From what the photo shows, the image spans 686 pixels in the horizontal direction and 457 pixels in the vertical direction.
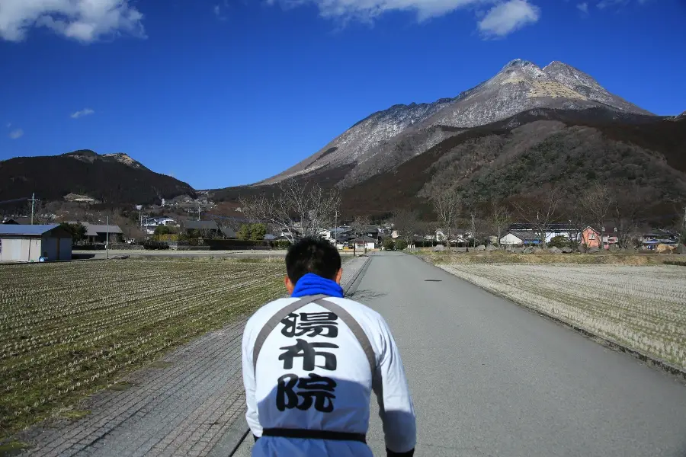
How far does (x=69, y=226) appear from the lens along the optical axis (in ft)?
223

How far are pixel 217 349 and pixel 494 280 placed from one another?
18019 mm

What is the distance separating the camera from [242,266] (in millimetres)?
35625

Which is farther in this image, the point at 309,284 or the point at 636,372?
the point at 636,372

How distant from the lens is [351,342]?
2.07m

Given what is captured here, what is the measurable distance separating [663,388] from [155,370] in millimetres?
6126

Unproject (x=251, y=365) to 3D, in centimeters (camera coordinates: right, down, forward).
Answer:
(-39, 59, 222)

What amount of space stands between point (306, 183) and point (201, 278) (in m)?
6.81

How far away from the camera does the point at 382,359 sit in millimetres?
2131

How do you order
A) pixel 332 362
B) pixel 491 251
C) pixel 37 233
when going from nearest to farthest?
pixel 332 362, pixel 37 233, pixel 491 251

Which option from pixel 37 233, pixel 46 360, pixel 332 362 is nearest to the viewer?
pixel 332 362

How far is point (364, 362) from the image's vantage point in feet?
6.79

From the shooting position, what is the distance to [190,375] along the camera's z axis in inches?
254

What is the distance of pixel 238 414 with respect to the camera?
16.3 ft

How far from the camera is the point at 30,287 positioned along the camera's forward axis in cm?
1842

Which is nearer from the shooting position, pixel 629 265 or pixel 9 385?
pixel 9 385

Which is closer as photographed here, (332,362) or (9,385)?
(332,362)

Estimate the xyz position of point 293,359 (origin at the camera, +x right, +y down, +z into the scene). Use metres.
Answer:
(-0.19, 0.52, 2.05)

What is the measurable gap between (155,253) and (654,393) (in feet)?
173

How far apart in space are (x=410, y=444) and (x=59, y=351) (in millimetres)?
7162

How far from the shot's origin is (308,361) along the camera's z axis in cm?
202

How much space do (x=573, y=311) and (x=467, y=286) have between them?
8686 mm

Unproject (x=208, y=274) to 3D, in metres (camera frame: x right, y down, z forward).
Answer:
(-6.89, 2.36, 26.58)
